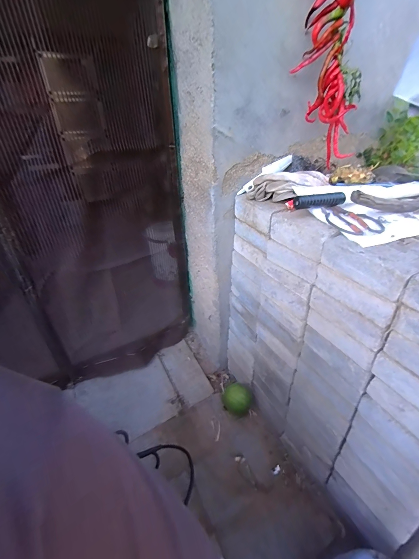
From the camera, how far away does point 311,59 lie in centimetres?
57.2

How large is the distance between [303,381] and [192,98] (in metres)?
0.758

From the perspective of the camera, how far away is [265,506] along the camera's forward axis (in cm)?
70.8

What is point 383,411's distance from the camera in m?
0.476

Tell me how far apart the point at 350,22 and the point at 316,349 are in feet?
2.362

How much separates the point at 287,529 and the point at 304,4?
1.203 meters

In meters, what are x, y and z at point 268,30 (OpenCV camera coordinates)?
(0.134, -0.555, 0.539)

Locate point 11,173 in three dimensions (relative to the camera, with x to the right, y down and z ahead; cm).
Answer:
(-45.0, -24.7, 60.4)

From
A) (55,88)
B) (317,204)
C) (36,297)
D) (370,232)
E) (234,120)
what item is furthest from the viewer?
(55,88)

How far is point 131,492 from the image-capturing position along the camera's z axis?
171 mm

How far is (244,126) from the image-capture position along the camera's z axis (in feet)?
2.038

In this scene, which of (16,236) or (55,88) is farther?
(55,88)

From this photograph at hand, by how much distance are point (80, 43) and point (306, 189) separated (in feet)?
7.583

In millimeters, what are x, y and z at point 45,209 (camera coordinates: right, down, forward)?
(-411, -183, 669)

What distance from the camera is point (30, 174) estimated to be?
62.2 cm

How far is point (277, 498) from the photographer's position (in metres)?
0.716

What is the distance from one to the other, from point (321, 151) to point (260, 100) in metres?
0.277

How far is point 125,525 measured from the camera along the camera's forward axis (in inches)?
6.14

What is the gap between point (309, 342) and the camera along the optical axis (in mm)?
597

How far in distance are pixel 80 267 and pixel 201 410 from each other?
0.600m

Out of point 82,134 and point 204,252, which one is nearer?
point 204,252

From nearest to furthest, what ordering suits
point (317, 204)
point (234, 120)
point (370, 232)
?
1. point (370, 232)
2. point (317, 204)
3. point (234, 120)

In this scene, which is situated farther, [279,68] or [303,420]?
[303,420]
